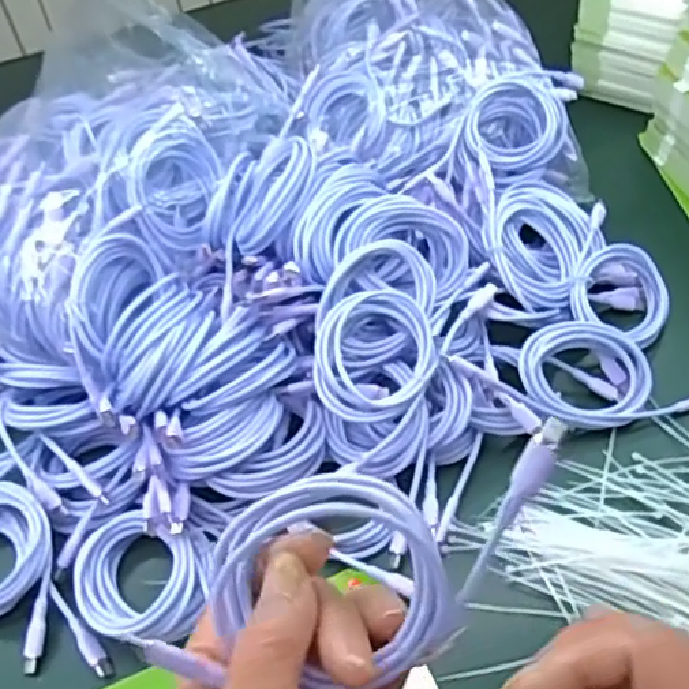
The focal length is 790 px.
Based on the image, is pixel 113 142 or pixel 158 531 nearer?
pixel 158 531

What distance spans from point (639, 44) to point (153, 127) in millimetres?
466

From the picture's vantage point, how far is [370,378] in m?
0.53

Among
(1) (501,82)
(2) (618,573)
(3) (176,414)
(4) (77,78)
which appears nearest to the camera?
(2) (618,573)

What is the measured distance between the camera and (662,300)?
1.894ft

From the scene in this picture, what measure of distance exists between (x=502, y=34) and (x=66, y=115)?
1.262 feet

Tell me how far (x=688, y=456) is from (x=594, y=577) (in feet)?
0.36

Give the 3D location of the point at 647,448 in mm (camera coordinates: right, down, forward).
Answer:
(198, 68, 509)

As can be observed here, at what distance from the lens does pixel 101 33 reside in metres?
0.74

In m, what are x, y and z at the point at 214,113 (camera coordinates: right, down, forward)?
(-0.103, -0.183, 0.637)

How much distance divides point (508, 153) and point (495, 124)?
2.9 centimetres

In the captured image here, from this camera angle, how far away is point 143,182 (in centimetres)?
58.6

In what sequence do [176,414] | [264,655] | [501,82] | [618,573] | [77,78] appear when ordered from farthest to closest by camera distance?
1. [77,78]
2. [501,82]
3. [176,414]
4. [618,573]
5. [264,655]

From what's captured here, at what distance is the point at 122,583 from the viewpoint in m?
0.49

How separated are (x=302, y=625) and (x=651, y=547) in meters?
0.26

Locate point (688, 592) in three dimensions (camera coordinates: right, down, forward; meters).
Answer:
(0.191, 0.138, 0.431)

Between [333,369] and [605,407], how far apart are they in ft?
0.64

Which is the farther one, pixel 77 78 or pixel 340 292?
pixel 77 78

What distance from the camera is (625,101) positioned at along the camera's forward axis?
2.561 feet

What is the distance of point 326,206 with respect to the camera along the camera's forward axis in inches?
21.15

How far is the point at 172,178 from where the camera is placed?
624 mm

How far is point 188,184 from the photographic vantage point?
0.62 m

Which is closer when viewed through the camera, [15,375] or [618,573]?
[618,573]
